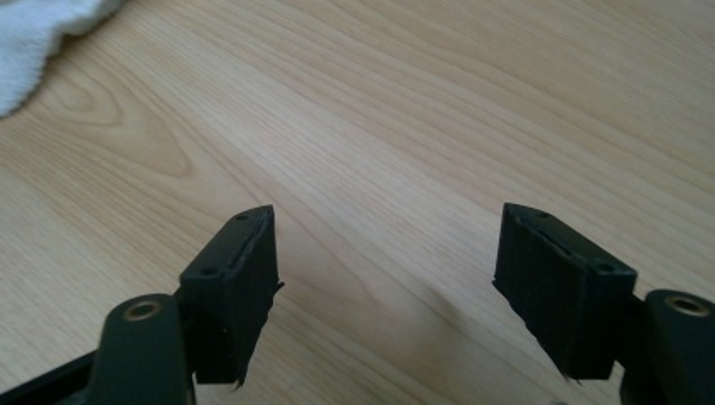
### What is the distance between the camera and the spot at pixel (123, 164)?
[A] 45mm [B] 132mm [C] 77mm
B

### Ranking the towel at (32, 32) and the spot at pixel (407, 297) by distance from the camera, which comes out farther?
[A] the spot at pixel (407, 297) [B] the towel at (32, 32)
B

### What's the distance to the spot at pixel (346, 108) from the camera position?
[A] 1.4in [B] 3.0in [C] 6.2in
C

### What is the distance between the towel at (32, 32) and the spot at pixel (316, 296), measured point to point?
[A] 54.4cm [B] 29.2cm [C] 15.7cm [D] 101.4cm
C

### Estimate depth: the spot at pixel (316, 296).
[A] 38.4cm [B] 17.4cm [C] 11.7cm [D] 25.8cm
C

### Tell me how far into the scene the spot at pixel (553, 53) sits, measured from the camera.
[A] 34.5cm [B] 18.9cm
B

